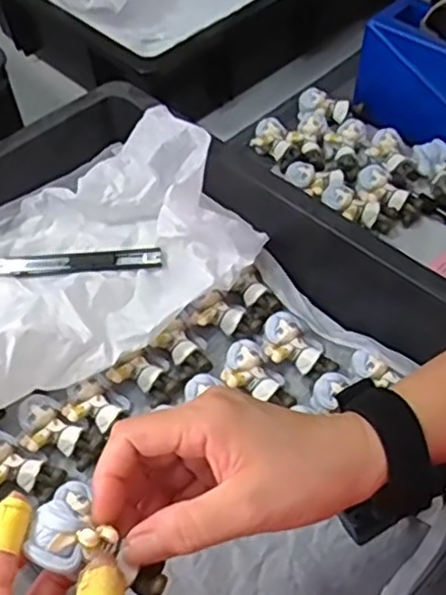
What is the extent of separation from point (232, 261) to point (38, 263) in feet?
0.492

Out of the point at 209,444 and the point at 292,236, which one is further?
the point at 292,236

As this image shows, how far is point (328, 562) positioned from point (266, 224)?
0.245m

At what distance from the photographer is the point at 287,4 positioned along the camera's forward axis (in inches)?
25.77

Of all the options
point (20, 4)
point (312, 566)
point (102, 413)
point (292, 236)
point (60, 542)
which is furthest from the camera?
point (20, 4)

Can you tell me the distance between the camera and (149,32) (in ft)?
2.361

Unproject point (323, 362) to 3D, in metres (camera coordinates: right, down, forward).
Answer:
(0.071, 0.046, 0.468)

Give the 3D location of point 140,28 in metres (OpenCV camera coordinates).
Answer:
(-0.084, -0.273, 0.717)

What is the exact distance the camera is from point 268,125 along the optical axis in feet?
2.006

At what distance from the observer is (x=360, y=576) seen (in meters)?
0.386

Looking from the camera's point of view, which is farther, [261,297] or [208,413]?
[261,297]

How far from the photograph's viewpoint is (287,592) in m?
0.384

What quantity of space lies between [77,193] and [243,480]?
12.28 inches

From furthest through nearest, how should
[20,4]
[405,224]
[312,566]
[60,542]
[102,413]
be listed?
[20,4] > [405,224] > [102,413] > [312,566] > [60,542]

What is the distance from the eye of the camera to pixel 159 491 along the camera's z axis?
1.029 ft

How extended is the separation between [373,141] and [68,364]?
33.0 cm

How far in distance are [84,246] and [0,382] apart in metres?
0.144

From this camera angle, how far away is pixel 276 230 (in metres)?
0.501

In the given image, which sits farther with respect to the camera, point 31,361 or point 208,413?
point 31,361

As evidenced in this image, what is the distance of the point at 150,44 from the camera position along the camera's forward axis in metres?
0.715

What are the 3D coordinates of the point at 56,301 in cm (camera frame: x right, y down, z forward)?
(-11.2, 0.3, 45.5)

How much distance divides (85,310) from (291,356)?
0.486 feet

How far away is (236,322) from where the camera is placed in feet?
1.612
